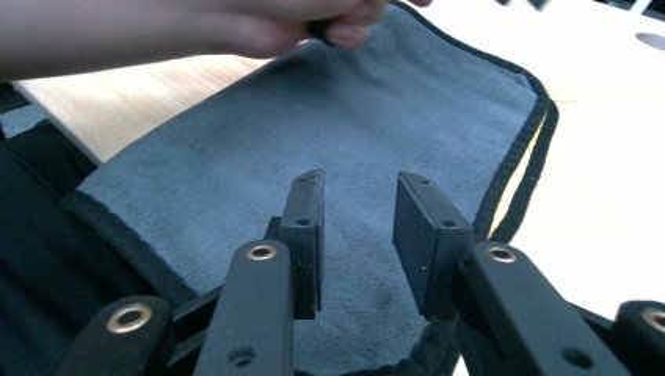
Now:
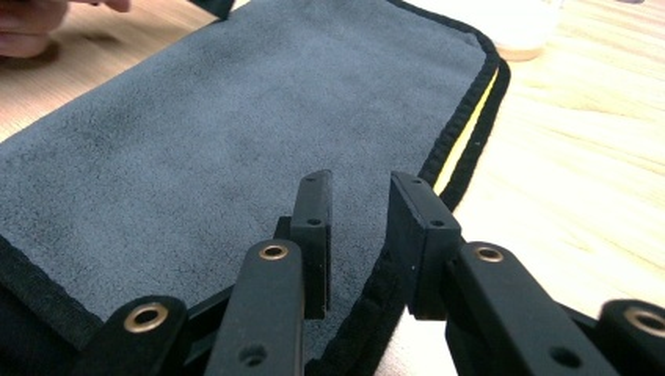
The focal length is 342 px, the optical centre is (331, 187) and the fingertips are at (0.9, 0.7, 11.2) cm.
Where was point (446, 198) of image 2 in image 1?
[504, 226]
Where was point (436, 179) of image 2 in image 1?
[496, 208]
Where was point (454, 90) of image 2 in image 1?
[508, 126]
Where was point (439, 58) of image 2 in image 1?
[493, 96]
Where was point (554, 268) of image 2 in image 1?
[608, 298]
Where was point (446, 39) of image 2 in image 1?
[498, 79]
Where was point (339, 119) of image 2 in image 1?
[406, 147]
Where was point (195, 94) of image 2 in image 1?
[277, 115]
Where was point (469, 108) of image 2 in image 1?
[523, 144]
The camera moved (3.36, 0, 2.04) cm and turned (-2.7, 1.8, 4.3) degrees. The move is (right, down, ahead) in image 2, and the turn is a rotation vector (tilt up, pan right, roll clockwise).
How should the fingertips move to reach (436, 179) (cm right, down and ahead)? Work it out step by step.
Match in image 1: (496, 208)
Lens distortion: small
With the camera's turn undone = (496, 208) rotated by (2.7, -1.8, -4.3) degrees = (483, 180)
Parallax in x = 483 − 436 = 47 px
Pixels from centre = 483 − 331 = 152 px
Depth = (focal length × move right − pixels from centre × move ahead) / parallax = (342 × 3.36 − 152 × 2.04) / 47 = (1149.12 − 310.08) / 47 = 839.04 / 47 = 17.9 cm
Right of the camera = (x − centre x) × depth / focal length = (436 − 331) × 17.9 / 342 = 5.5 cm
Down from the camera = (y − centre y) × depth / focal length = (179 − 187) × 17.9 / 342 = -0.4 cm
Offset = (right, down, depth) − fingertips = (5.5, -0.4, 17.9) − (0.9, 0.7, 11.2) = (4.6, -1.1, 6.7) cm
Is that point where the fingertips would close? no
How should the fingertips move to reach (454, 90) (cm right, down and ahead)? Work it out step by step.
Match in image 1: (508, 126)
Lens distortion: small
With the camera's turn undone = (508, 126) rotated by (2.7, -1.8, -4.3) degrees = (491, 98)
Parallax in x = 491 − 454 = 37 px
Pixels from centre = 491 − 331 = 160 px
Depth = (focal length × move right − pixels from centre × move ahead) / parallax = (342 × 3.36 − 160 × 2.04) / 37 = (1149.12 − 326.4) / 37 = 822.72 / 37 = 22.2 cm
Right of the camera = (x − centre x) × depth / focal length = (454 − 331) × 22.2 / 342 = 8.0 cm
Down from the camera = (y − centre y) × depth / focal length = (90 − 187) × 22.2 / 342 = -6.3 cm
Offset = (right, down, depth) − fingertips = (8.0, -6.3, 22.2) − (0.9, 0.7, 11.2) = (7.1, -7.0, 11.0) cm
Is that point where the fingertips would close? no
